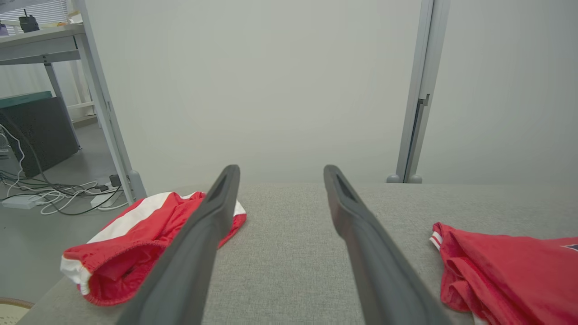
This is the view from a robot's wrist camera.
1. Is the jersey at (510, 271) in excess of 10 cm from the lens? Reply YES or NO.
YES
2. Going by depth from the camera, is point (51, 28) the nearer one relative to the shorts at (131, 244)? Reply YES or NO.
NO
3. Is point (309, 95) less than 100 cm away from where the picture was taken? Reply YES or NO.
YES
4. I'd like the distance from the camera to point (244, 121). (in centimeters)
Estimated at 73.1 cm.
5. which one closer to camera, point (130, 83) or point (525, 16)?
Looks like point (525, 16).
